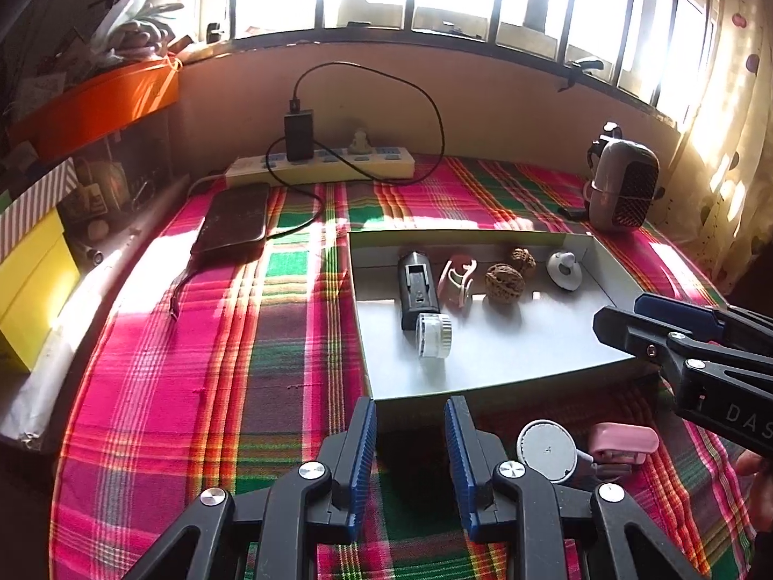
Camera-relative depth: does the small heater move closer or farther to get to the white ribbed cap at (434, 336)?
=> closer
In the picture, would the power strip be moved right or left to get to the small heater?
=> right
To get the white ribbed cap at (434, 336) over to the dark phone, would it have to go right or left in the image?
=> left
